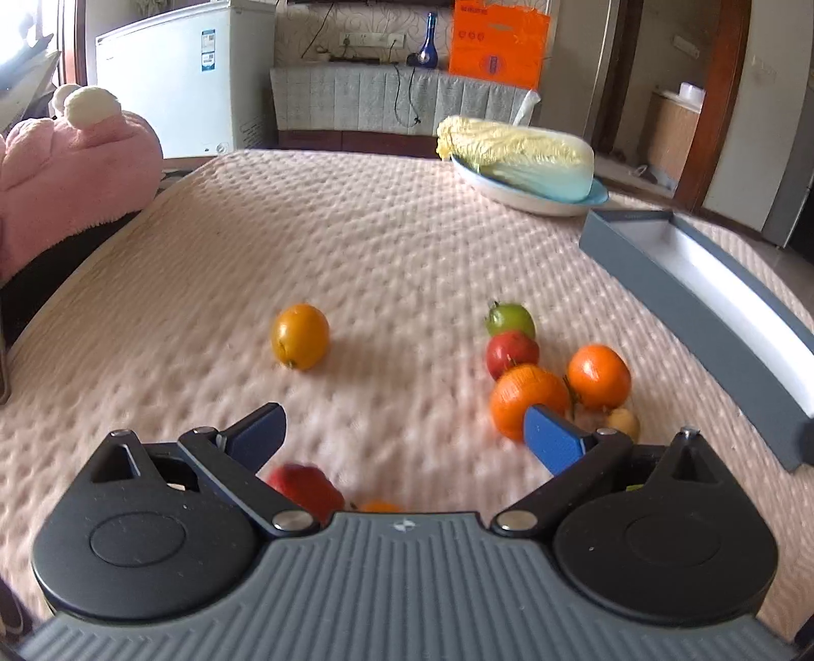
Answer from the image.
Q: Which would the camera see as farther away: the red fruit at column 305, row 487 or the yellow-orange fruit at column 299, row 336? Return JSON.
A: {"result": "yellow-orange fruit"}
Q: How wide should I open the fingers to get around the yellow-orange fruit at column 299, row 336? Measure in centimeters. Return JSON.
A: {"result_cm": 3.2}
